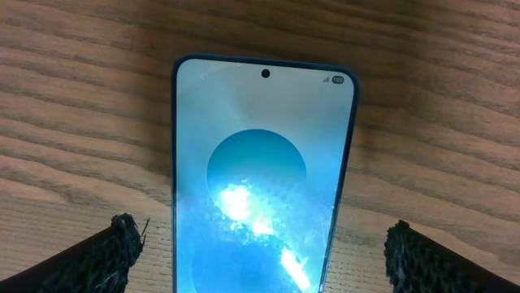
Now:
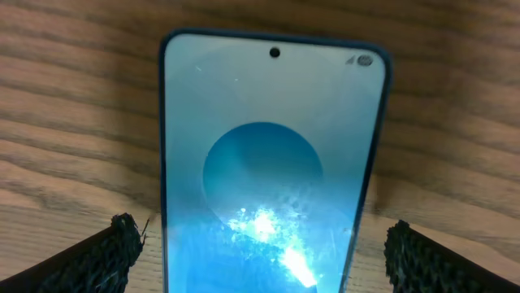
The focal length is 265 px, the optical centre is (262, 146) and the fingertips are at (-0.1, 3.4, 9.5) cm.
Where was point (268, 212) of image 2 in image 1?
[261, 204]
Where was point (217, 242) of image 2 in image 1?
[218, 230]
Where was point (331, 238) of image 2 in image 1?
[313, 225]
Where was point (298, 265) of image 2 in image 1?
[287, 250]
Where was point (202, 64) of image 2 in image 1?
[208, 82]
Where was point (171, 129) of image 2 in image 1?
[181, 134]
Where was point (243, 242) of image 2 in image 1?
[240, 230]
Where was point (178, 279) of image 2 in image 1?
[185, 263]
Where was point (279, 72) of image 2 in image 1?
[269, 89]
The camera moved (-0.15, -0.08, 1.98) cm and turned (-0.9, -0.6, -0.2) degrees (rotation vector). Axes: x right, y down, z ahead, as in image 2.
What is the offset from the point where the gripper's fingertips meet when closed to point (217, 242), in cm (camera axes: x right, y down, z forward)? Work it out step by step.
In image 1: (218, 230)
Lens distortion: small
Without the rotation = (218, 230) rotated by (0.9, 0.6, 0.2) degrees = (221, 225)
Shift in y = 225 - 242 = -17 px
Pixels from centre = 225 - 146 = 79 px
Depth = (focal length · move down - pixels from centre · move ahead) / shift = (265 · (-0.08) - 79 · 1.98) / (-17) = (-21.2 - 156.42) / (-17) = -177.62 / (-17) = 10.4 cm
Right of the camera = (x - centre x) · depth / focal length = (217 - 262) · 10.4 / 265 = -1.8 cm
Down from the camera = (y - centre y) · depth / focal length = (242 - 146) · 10.4 / 265 = 3.8 cm
From the fingertips = (right, down, depth) - fingertips = (-1.8, 3.8, 10.4) - (-0.1, 3.4, 9.5) = (-1.7, 0.4, 0.9) cm
If I closed now, would that point be between the fingertips? maybe
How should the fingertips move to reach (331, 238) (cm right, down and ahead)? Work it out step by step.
In image 1: (313, 225)
Lens distortion: small
Without the rotation = (313, 225) rotated by (0.9, 0.6, 0.2) degrees = (315, 221)
Shift in y = 221 - 238 = -17 px
Pixels from centre = 221 - 146 = 75 px
Depth = (focal length · move down - pixels from centre · move ahead) / shift = (265 · (-0.08) - 75 · 1.98) / (-17) = (-21.2 - 148.5) / (-17) = -169.7 / (-17) = 10.0 cm
Right of the camera = (x - centre x) · depth / focal length = (331 - 262) · 10.0 / 265 = 2.6 cm
Down from the camera = (y - centre y) · depth / focal length = (238 - 146) · 10.0 / 265 = 3.5 cm
From the fingertips = (right, down, depth) - fingertips = (2.6, 3.5, 10.0) - (-0.1, 3.4, 9.5) = (2.7, 0.1, 0.5) cm
If I closed now, would that point be between the fingertips? maybe
